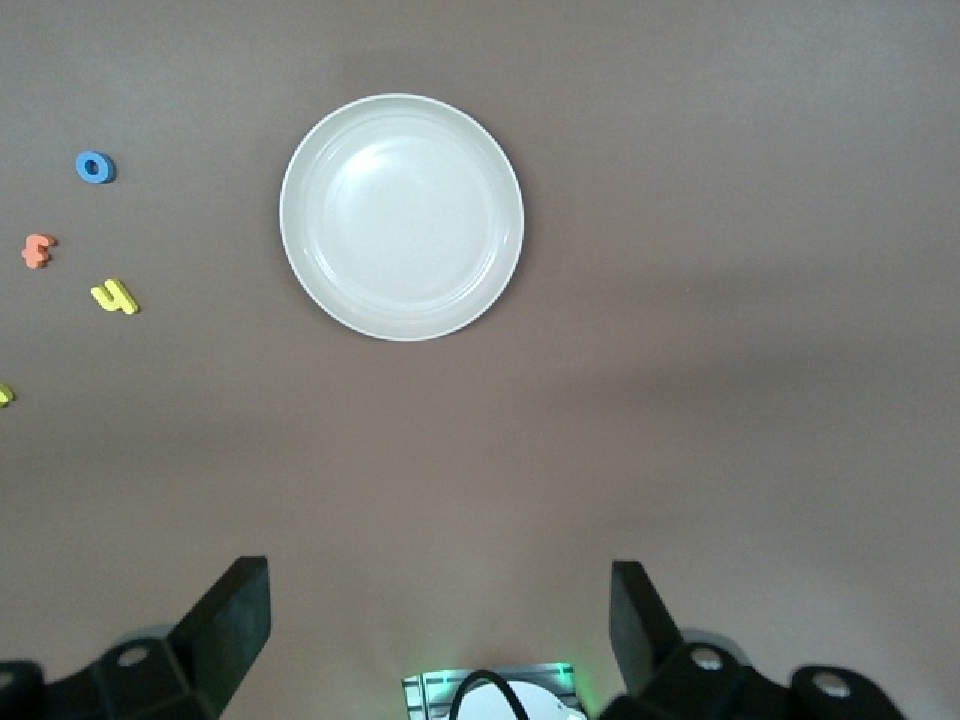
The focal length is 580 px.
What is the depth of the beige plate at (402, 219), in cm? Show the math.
Physical span ≈ 19.9 cm
Edges: (402, 95), (402, 341)
Span in the image = 341 - 95 = 246 px
Distance = focal length × physical span / span in the image = 580 × 19.9 / 246 = 46.9 cm
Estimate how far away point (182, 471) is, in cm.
57.0
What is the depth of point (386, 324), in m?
0.51
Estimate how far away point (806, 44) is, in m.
0.46
